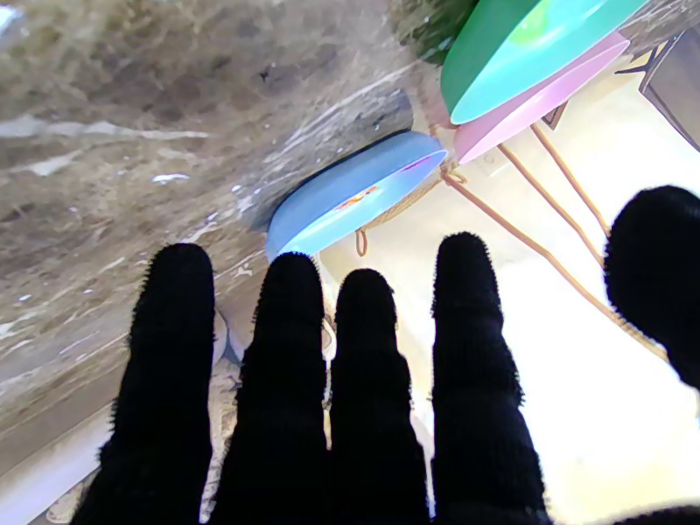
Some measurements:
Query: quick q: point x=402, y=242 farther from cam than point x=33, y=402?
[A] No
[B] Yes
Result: [B] Yes
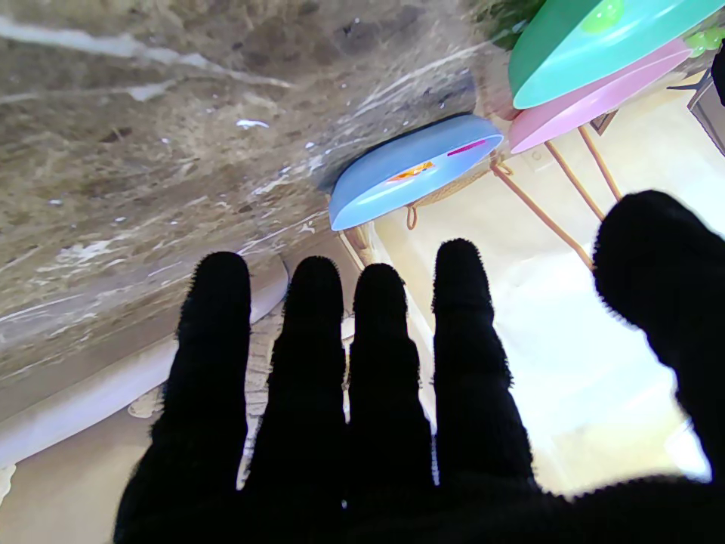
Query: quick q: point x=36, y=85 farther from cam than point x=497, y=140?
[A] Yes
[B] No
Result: [B] No
